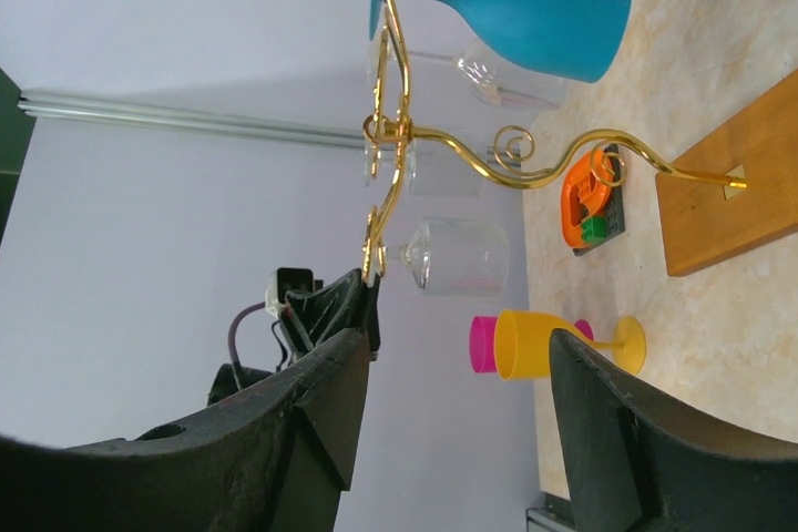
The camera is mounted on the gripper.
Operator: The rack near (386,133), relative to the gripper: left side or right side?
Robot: Left.
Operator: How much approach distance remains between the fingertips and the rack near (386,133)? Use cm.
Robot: 22.0 cm.
